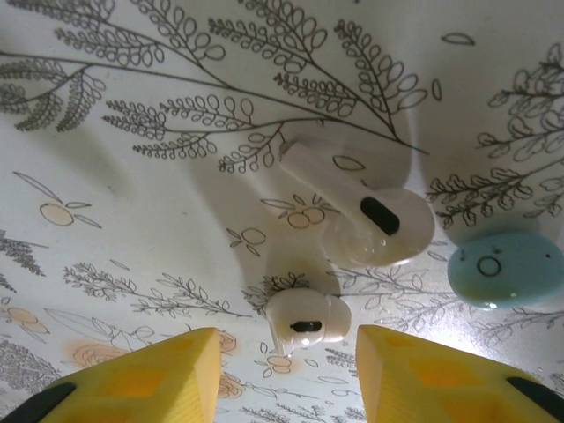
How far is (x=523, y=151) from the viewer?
62 millimetres

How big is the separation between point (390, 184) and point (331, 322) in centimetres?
4.3

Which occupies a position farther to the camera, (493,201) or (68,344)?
(68,344)

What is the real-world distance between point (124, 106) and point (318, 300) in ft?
0.214

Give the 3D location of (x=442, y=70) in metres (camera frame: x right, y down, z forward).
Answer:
(0.026, -0.023, 0.055)

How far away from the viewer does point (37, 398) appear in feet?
0.194

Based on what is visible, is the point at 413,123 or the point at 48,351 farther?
the point at 48,351

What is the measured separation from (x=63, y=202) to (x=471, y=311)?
0.367 feet

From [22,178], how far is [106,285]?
4.2 centimetres

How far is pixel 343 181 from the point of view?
6.1cm

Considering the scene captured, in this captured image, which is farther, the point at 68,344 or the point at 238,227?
the point at 68,344

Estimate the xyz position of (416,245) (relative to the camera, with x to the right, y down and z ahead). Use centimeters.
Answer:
(2.4, 0.6, 6.3)

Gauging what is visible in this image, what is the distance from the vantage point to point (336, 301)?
3.79 inches

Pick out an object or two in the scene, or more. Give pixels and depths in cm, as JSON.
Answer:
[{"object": "smaller earbud", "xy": [307, 322], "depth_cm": 8.9}, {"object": "glossy stemmed white earbud", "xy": [363, 218], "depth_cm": 5.9}, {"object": "floral table", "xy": [132, 229], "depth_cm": 8.9}]

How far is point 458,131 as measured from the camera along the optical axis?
0.062m

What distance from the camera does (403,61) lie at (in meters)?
0.055

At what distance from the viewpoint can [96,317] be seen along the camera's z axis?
122 millimetres

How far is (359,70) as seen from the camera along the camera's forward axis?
0.057 metres
